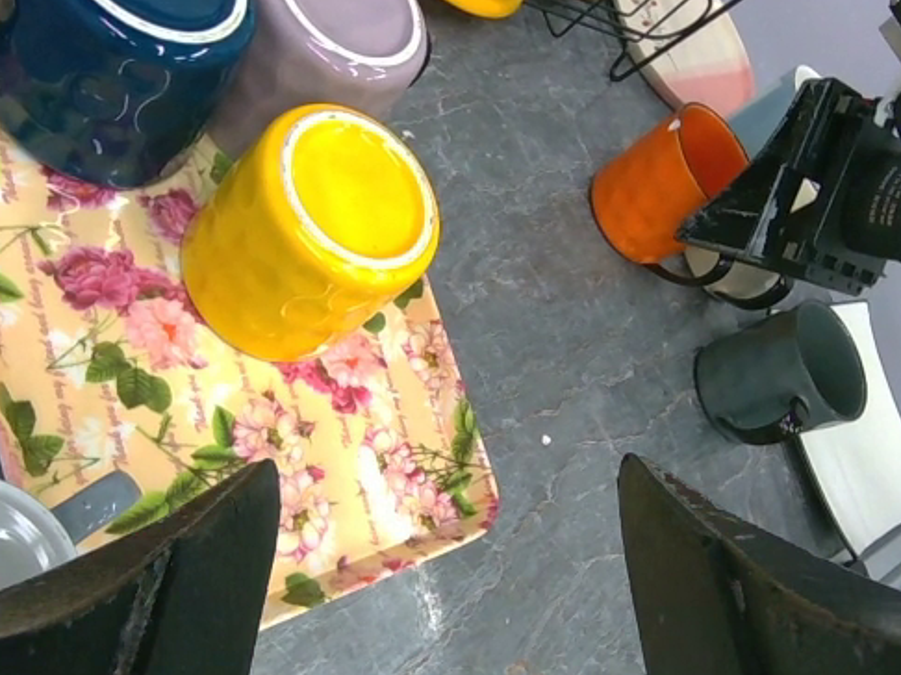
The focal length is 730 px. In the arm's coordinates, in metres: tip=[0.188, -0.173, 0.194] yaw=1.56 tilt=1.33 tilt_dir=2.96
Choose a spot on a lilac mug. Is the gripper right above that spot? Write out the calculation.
Lilac mug: at (342, 39)
Spot straight below the gripper: (180, 580)
Error right in the image ≈ 0.008 m
Error up in the image ≈ 0.209 m
Image right, in the arm's axes = (cos(yaw), sin(yaw)) = (cos(1.56), sin(1.56)) = (0.011, 1.000)
Image up, in the arm's axes = (-sin(yaw), cos(yaw)) = (-1.000, 0.011)
Move = error right × image right + error up × image up = 0.008 × (0.011, 1.000) + 0.209 × (-1.000, 0.011) = (-0.209, 0.010) m
Goal = tip + move = (0.188, -0.173) + (-0.209, 0.010) = (-0.021, -0.163) m
Length of the move = √((-0.209)² + 0.010²) = 0.209 m
Lined up (within 0.02 m)? 0.209 ≥ 0.02, so no
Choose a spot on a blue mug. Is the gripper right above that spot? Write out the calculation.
Blue mug: at (110, 41)
Spot straight below the gripper: (180, 580)
Error right in the image ≈ -0.074 m
Error up in the image ≈ 0.162 m
Image right, in the arm's axes = (cos(yaw), sin(yaw)) = (cos(1.56), sin(1.56)) = (0.011, 1.000)
Image up, in the arm's axes = (-sin(yaw), cos(yaw)) = (-1.000, 0.011)
Move = error right × image right + error up × image up = -0.074 × (0.011, 1.000) + 0.162 × (-1.000, 0.011) = (-0.163, -0.072) m
Goal = tip + move = (0.188, -0.173) + (-0.163, -0.072) = (0.025, -0.245) m
Length of the move = √((-0.163)² + (-0.072)²) = 0.178 m
Lined up (within 0.02 m)? 0.178 ≥ 0.02, so no
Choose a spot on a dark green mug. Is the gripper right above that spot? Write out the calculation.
Dark green mug: at (777, 379)
Spot straight below the gripper: (180, 580)
Error right in the image ≈ 0.355 m
Error up in the image ≈ 0.153 m
Image right, in the arm's axes = (cos(yaw), sin(yaw)) = (cos(1.56), sin(1.56)) = (0.011, 1.000)
Image up, in the arm's axes = (-sin(yaw), cos(yaw)) = (-1.000, 0.011)
Move = error right × image right + error up × image up = 0.355 × (0.011, 1.000) + 0.153 × (-1.000, 0.011) = (-0.149, 0.357) m
Goal = tip + move = (0.188, -0.173) + (-0.149, 0.357) = (0.039, 0.184) m
Length of the move = √((-0.149)² + 0.357²) = 0.387 m
Lined up (within 0.02 m)? 0.387 ≥ 0.02, so no
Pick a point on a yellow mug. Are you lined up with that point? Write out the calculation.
Yellow mug: at (317, 230)
Spot straight below the gripper: (180, 580)
Error right in the image ≈ 0.007 m
Error up in the image ≈ 0.116 m
Image right, in the arm's axes = (cos(yaw), sin(yaw)) = (cos(1.56), sin(1.56)) = (0.011, 1.000)
Image up, in the arm's axes = (-sin(yaw), cos(yaw)) = (-1.000, 0.011)
Move = error right × image right + error up × image up = 0.007 × (0.011, 1.000) + 0.116 × (-1.000, 0.011) = (-0.116, 0.008) m
Goal = tip + move = (0.188, -0.173) + (-0.116, 0.008) = (0.072, -0.165) m
Length of the move = √((-0.116)² + 0.008²) = 0.116 m
Lined up (within 0.02 m)? 0.116 ≥ 0.02, so no
